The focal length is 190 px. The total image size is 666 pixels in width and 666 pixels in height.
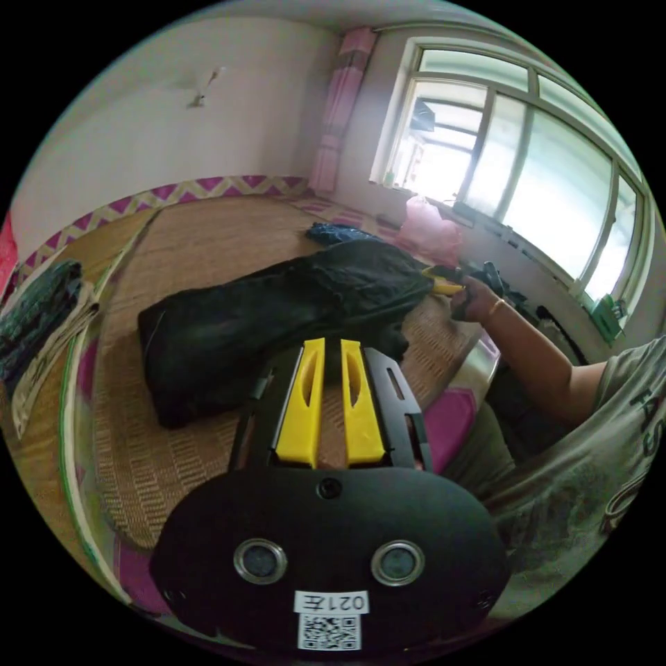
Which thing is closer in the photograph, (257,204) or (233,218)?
(233,218)

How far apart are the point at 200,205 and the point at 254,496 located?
6.270 ft

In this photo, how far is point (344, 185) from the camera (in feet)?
5.487

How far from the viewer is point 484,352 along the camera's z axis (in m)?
0.425

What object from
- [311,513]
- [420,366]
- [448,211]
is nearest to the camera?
[311,513]

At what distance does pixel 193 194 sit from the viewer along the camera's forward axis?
50.47 inches

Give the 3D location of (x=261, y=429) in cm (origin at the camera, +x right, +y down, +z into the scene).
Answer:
(-2.9, 3.4, 6.8)

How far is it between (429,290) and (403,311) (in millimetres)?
187

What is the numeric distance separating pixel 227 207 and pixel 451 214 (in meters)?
1.676

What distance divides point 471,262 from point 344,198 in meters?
1.425

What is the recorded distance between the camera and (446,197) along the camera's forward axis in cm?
126.3

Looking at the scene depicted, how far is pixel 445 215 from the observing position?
1.201m

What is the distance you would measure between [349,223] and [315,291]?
3.447ft

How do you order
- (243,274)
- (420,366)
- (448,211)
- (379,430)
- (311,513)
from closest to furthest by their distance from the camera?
1. (311,513)
2. (379,430)
3. (420,366)
4. (243,274)
5. (448,211)

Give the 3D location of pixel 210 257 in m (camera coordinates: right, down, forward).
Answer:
(-0.400, -0.263, 0.516)

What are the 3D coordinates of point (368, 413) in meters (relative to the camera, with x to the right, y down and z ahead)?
(0.013, 0.030, 0.076)

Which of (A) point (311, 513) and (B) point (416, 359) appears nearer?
(A) point (311, 513)

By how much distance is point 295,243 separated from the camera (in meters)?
0.695

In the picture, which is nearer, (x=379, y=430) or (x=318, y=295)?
(x=379, y=430)

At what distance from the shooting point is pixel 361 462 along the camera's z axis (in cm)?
6.0

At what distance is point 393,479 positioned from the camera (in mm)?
48

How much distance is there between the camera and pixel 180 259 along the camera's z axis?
1.596 feet

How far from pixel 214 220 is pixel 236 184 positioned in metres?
1.220
